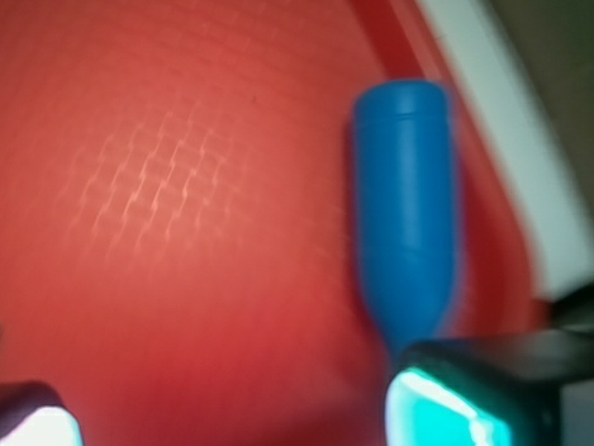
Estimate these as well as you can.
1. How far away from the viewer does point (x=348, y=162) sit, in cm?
17.6 centimeters or so.
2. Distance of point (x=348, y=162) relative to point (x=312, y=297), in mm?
Roughly 56 millimeters in a straight line.
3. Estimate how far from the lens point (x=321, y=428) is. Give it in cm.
It's 15.6 centimeters away.
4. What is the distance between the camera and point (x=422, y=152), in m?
Close to 0.147 meters.
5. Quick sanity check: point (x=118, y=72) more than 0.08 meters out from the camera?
Yes.
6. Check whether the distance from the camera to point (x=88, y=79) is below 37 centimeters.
Yes.
